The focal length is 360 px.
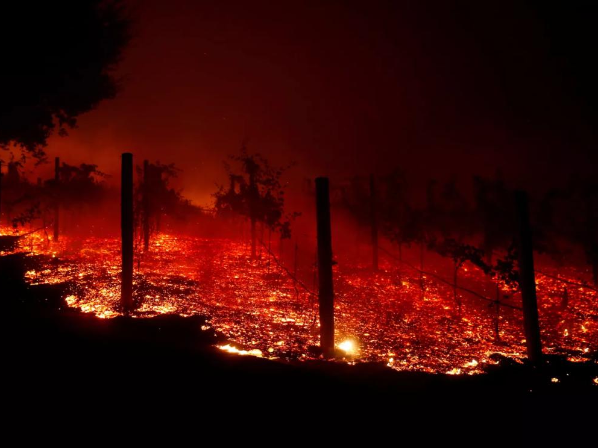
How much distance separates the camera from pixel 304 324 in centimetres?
891

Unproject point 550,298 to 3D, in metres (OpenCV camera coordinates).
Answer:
(9.22, 2.78, 14.19)

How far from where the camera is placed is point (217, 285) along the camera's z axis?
1242 cm

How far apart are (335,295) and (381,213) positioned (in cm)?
1225

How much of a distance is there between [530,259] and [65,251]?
18.2 meters

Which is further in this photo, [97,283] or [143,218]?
[143,218]

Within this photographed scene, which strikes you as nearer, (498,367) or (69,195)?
(498,367)

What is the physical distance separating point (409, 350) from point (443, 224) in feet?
51.3

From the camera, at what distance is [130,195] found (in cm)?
807

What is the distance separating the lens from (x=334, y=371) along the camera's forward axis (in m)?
5.37

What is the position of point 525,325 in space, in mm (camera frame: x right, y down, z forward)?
(4081, 1841, 6915)

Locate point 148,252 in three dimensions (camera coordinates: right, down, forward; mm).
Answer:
(-7717, 1440, 17949)

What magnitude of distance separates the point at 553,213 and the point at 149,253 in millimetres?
23965

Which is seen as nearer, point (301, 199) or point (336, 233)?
point (336, 233)

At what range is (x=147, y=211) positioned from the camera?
17.9 m

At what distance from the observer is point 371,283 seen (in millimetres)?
15086

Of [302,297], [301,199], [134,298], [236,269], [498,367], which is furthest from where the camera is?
[301,199]

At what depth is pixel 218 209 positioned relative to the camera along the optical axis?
20157 mm

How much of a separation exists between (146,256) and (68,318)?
429 inches

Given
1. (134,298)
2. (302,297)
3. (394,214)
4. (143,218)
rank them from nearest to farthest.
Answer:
1. (134,298)
2. (302,297)
3. (143,218)
4. (394,214)

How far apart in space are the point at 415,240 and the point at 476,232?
10965mm

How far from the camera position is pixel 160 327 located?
7.30m

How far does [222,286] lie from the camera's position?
40.7 ft
